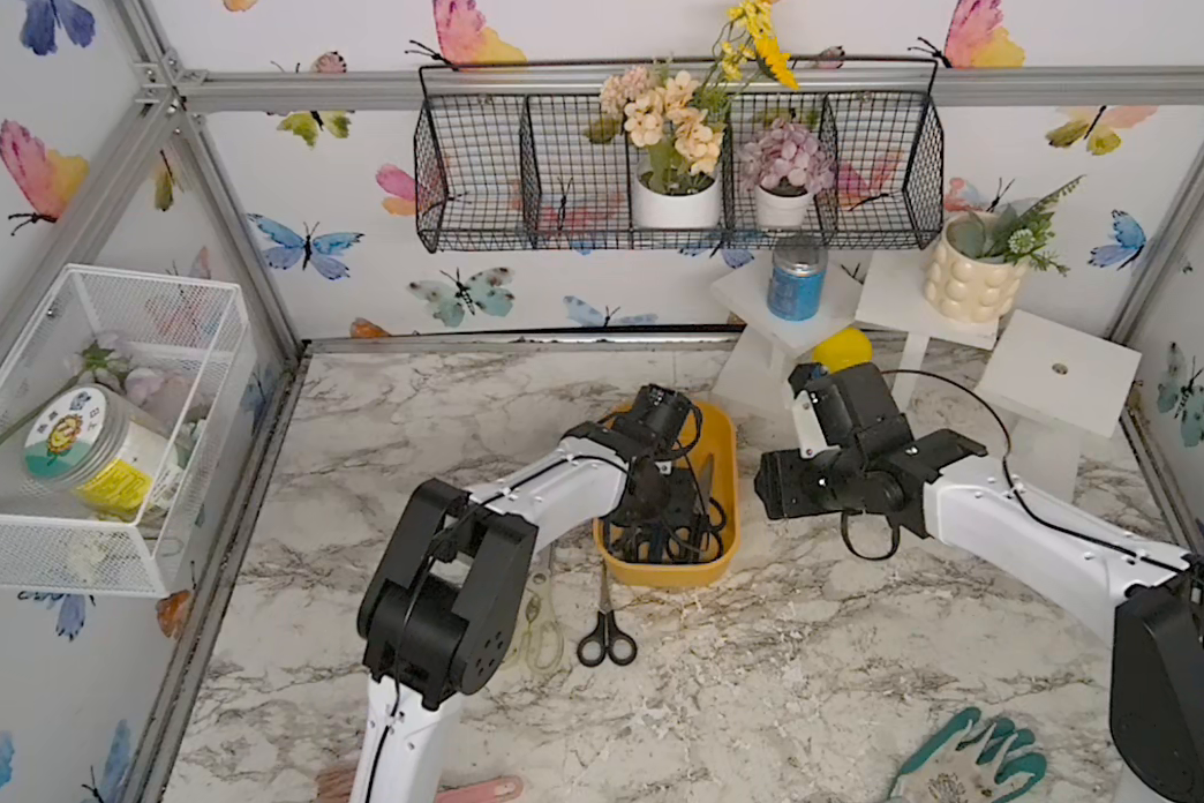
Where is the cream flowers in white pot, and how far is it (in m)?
(674, 128), 0.822 m
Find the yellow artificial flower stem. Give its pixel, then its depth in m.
(752, 36), 0.833 m
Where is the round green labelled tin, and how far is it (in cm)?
(110, 451), 64.5 cm
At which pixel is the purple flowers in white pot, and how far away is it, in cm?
(784, 164), 89.6 cm
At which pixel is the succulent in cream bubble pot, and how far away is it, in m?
(979, 262), 0.875 m
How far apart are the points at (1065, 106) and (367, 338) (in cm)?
96.9
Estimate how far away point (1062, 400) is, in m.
0.974
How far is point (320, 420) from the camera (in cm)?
115.8
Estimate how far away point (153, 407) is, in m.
0.778
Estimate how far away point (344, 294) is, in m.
1.210
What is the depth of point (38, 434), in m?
0.661
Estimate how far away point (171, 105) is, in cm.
94.9
